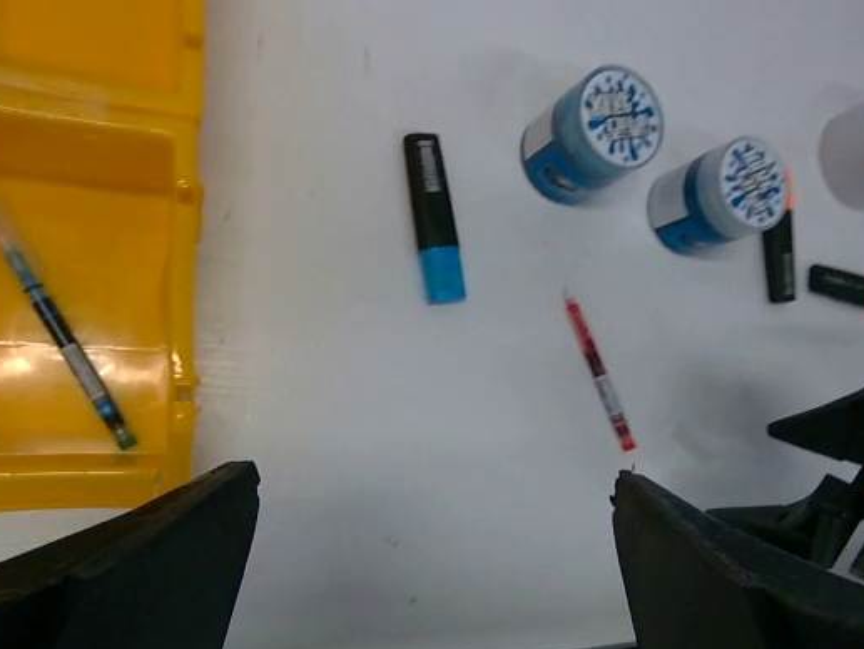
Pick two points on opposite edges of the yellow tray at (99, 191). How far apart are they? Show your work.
Real span ≈ 18.0 cm
Edge pixels: (62, 97), (62, 505)
Span in the image = 505 - 97 = 408 px
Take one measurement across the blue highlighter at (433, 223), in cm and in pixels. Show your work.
Real span ≈ 10.4 cm
Edge pixels: (420, 134), (446, 301)
Span in the image = sqrt((446 - 420)^2 + (301 - 134)^2) = 169 px
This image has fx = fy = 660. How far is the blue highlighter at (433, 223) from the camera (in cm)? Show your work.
Depth = focal length * real span / span in the image = 660 * 10.4 / 169 = 40.6 cm
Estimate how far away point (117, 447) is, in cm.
34.2
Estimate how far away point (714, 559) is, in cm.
9.0
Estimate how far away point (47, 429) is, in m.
0.330
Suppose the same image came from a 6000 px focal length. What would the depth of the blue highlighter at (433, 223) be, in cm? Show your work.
Depth = focal length * real span / span in the image = 6000 * 10.4 / 169 = 369.2 cm
